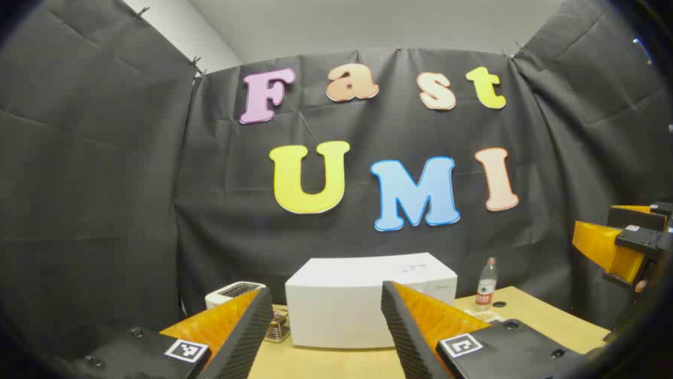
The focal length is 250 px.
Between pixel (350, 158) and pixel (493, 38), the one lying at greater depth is pixel (493, 38).
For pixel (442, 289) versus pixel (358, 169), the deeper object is pixel (358, 169).
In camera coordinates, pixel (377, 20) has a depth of 203.0 centimetres.
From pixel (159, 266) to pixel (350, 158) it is 101.6 centimetres.
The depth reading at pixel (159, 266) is 80.4 centimetres.
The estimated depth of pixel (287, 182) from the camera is 100.7 centimetres.
